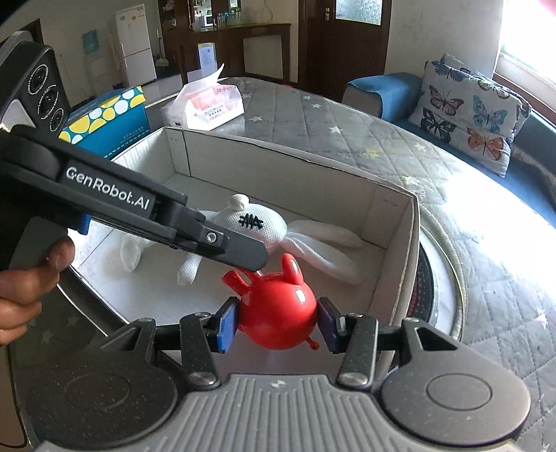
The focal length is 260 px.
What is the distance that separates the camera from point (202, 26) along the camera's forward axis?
2568mm

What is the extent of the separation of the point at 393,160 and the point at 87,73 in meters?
4.614

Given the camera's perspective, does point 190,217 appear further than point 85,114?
No

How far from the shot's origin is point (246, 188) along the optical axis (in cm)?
27.2

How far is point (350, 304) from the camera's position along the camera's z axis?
19.9cm

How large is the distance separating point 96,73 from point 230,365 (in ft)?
15.055

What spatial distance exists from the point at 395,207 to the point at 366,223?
3.4 cm

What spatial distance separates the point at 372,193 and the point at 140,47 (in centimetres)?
431.4

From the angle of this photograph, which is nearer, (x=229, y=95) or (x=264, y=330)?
(x=264, y=330)

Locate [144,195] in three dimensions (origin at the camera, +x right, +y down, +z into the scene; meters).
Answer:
(-0.049, -0.017, 0.085)

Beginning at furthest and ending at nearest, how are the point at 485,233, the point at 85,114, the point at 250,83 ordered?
the point at 250,83
the point at 85,114
the point at 485,233

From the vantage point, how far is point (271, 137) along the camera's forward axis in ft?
1.227

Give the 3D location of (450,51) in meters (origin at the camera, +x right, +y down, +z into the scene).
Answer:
(1.105, -1.213, 1.025)

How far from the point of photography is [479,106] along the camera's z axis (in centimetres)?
88.1

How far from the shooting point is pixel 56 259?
0.094m

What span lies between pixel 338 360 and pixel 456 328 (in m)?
0.114

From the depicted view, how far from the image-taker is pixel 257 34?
1681 mm

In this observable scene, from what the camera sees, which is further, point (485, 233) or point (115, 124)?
point (115, 124)

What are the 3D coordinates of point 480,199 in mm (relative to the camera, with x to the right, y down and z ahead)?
(292, -60, 284)

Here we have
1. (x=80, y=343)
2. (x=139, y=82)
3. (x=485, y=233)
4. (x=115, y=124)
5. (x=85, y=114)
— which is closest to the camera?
(x=80, y=343)

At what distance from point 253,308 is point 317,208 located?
0.479ft

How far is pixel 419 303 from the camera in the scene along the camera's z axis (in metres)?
0.198

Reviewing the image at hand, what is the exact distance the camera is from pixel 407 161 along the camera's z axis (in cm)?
33.4
